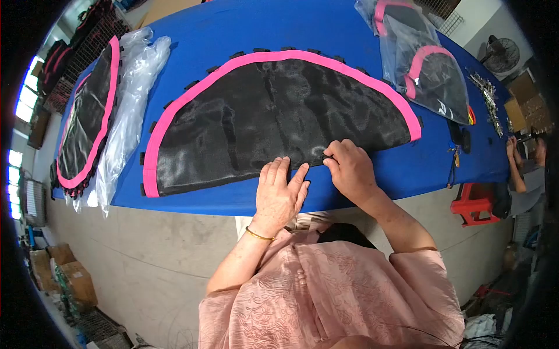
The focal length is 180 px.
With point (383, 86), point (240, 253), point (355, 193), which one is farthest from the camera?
point (383, 86)

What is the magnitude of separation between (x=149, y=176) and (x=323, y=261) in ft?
1.39

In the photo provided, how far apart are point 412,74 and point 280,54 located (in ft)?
1.37

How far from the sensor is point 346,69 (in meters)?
0.43

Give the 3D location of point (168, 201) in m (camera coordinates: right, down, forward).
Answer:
(-0.291, 0.069, 0.371)

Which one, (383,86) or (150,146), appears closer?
(150,146)

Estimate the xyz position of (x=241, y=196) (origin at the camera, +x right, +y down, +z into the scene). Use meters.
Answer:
(-0.101, 0.053, 0.398)

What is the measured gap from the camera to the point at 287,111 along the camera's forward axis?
0.42m

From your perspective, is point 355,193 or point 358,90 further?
point 358,90

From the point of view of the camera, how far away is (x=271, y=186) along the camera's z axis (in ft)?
1.17

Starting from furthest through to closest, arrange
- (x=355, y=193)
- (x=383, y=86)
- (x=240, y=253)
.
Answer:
(x=383, y=86) > (x=240, y=253) > (x=355, y=193)

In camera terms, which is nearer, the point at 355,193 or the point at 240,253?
the point at 355,193

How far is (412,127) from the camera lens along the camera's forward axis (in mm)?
365

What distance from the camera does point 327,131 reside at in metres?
0.41

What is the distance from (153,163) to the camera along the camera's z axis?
34.2 centimetres

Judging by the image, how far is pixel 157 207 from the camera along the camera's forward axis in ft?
1.23

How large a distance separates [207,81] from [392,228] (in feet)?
1.93

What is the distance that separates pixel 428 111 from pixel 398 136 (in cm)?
19.1

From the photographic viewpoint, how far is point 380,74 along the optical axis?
1.495 feet

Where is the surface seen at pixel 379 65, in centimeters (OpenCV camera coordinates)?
(31.7, -36.6, 46.4)

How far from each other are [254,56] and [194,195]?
16.47 inches

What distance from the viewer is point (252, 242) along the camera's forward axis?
1.164 feet

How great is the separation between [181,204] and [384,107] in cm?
56.9
